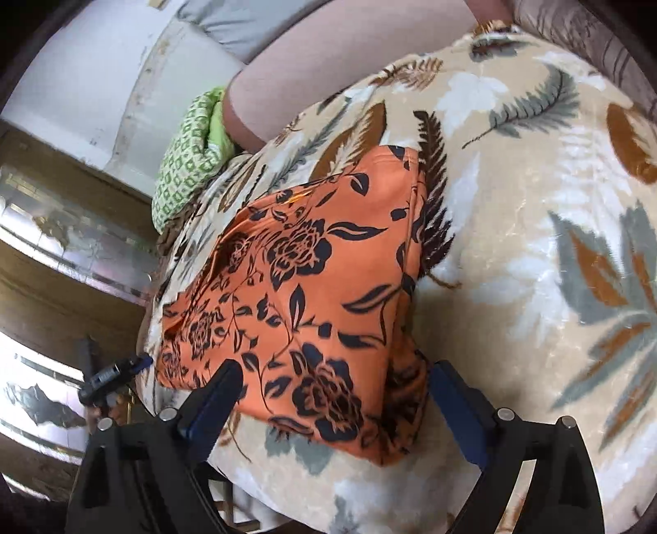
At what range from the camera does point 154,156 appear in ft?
3.10

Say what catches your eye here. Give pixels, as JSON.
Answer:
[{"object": "garment", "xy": [296, 296]}]

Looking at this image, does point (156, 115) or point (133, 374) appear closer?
point (133, 374)

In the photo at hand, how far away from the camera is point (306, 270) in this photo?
0.616 ft

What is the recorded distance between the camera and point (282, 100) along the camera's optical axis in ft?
1.57

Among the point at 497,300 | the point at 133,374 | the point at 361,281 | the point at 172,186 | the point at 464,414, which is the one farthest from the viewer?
the point at 172,186

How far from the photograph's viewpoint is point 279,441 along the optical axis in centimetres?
20.5

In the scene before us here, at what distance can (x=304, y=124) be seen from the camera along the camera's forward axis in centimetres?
44.9

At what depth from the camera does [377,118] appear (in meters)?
0.29

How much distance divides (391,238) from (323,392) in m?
0.11

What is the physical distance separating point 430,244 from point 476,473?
16.5 centimetres

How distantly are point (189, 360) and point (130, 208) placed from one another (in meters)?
1.27

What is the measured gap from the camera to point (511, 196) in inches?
4.98

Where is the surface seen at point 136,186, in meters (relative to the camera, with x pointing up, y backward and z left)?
(0.583, -1.019, 1.112)

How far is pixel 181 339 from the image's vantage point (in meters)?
0.36

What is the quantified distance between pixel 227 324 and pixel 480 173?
29.2 centimetres

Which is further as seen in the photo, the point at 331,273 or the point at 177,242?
the point at 177,242

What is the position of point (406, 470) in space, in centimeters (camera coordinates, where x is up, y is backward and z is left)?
(-11.9, -13.0, -4.8)
